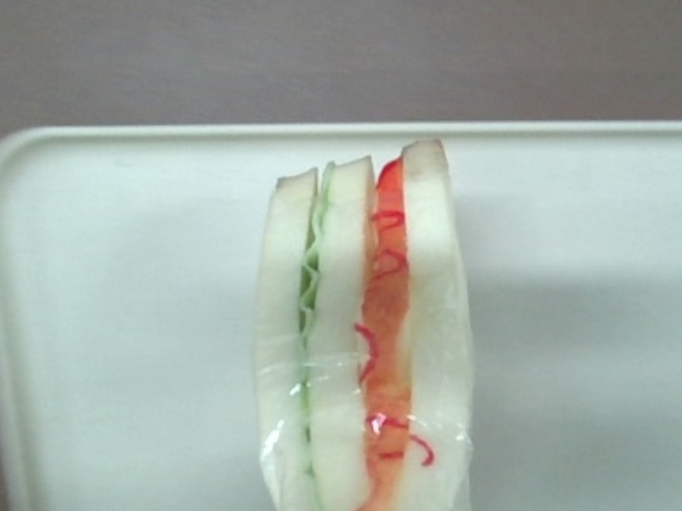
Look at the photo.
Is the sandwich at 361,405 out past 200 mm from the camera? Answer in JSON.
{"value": false}
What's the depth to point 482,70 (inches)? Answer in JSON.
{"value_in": 10.2}
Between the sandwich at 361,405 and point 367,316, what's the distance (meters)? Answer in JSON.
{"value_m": 0.021}
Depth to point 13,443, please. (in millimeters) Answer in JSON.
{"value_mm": 288}
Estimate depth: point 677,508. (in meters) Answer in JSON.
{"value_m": 0.273}
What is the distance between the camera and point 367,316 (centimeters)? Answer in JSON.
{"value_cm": 14.9}
